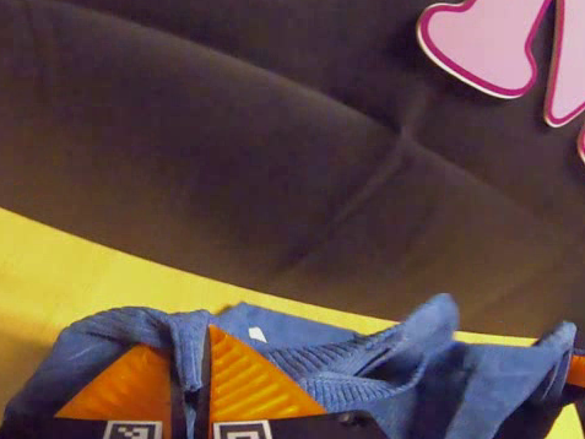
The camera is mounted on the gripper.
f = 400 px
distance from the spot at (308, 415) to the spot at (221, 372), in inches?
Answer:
approx. 1.3 inches
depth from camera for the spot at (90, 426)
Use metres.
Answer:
approx. 0.071 metres
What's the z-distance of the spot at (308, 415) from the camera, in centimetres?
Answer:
approx. 9.1 centimetres
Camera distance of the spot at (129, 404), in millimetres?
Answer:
approx. 88 millimetres
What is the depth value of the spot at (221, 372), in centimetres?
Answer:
approx. 10.9 centimetres
